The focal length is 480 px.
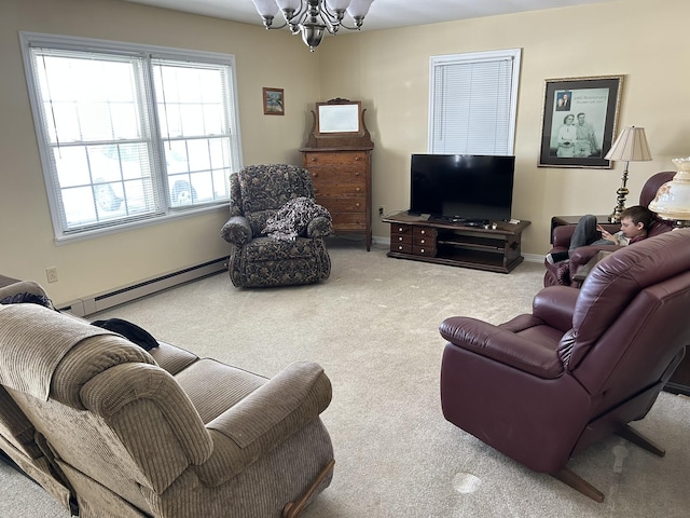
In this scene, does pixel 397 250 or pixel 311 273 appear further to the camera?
pixel 397 250

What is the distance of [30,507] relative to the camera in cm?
193

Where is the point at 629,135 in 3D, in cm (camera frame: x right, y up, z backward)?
(230, 100, -392)

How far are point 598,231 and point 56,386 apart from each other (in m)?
3.83

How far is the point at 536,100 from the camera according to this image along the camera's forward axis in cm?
473

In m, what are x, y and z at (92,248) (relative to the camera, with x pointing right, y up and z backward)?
(-2.04, 0.08, -3.89)

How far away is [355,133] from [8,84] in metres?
3.36

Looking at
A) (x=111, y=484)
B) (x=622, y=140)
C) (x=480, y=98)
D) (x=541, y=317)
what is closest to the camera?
(x=111, y=484)

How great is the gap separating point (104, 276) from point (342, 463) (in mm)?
2819

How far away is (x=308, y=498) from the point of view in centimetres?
179

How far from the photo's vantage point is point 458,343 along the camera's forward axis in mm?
2090

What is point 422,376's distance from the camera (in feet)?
9.42

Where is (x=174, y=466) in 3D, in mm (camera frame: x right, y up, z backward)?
(-430, -522, -1217)

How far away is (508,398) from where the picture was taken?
6.44ft

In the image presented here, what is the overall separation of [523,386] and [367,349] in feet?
4.71

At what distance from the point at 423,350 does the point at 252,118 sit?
3.26 metres

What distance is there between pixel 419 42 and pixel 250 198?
249cm

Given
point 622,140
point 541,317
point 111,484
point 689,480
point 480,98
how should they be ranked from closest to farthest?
1. point 111,484
2. point 689,480
3. point 541,317
4. point 622,140
5. point 480,98

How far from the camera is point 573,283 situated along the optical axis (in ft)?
10.9

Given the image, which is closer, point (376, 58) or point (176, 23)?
point (176, 23)

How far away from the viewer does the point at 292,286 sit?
4492 mm

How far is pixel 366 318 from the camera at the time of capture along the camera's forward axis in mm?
3711

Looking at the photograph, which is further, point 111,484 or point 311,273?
point 311,273
